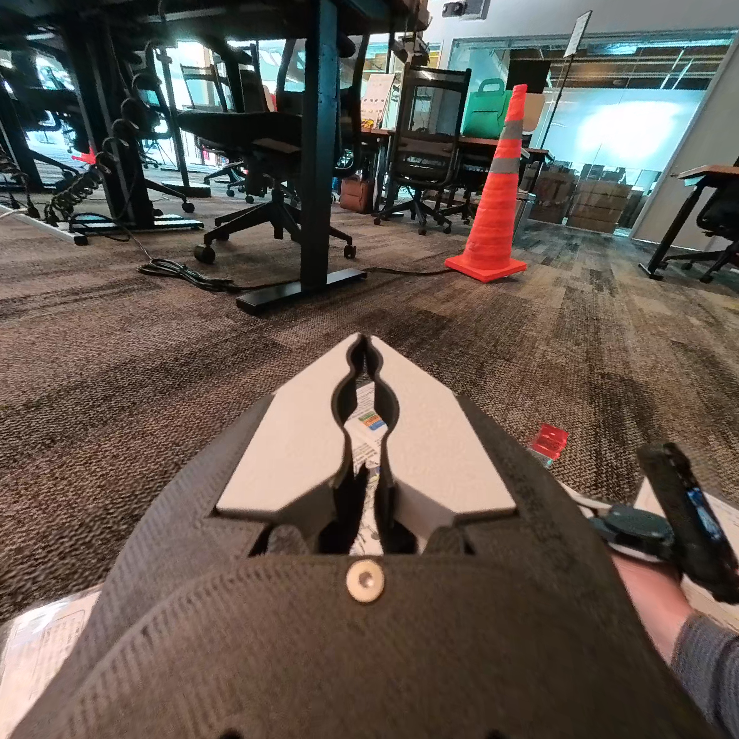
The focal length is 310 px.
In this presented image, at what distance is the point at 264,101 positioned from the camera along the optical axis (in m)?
2.013

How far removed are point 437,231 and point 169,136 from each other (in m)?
2.027

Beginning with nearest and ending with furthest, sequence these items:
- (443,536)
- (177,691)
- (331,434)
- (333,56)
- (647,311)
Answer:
(177,691), (443,536), (331,434), (333,56), (647,311)

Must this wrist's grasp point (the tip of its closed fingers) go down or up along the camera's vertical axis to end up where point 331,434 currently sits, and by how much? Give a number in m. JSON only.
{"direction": "down", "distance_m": 0.032}

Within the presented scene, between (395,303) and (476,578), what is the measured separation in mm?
1044

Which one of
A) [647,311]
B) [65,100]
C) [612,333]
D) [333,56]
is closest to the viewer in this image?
[333,56]

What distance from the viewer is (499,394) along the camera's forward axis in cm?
67.4

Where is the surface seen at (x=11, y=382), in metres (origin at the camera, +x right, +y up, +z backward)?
(-0.594, -0.021, -0.515)

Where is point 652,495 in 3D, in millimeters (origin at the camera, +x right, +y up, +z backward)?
(441, -196, -483)

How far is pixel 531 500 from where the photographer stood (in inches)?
2.62

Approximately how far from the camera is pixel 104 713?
38 mm

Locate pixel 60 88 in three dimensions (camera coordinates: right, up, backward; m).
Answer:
(-1.996, 1.817, -2.004)

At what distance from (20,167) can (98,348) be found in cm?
225.9

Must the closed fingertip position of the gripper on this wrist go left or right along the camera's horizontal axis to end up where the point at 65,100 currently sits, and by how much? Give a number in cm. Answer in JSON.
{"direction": "left", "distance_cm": 184.4}

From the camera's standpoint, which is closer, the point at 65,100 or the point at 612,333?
the point at 612,333

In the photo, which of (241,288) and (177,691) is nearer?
(177,691)

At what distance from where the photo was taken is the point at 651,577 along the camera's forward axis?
284 millimetres

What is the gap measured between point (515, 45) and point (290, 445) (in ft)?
24.007

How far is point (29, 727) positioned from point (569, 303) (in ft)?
5.330

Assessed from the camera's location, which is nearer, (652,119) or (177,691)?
(177,691)

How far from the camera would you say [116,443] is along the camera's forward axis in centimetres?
43.9

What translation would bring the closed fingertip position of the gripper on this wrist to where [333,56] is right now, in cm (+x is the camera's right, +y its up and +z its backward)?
(-8.6, 74.4, -59.9)

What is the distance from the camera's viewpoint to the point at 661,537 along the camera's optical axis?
28.0 centimetres

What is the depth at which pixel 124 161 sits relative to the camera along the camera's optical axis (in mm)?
1288

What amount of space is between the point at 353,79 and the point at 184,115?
2.000 feet

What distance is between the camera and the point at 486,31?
4820 mm

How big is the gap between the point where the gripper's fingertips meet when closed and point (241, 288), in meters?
0.938
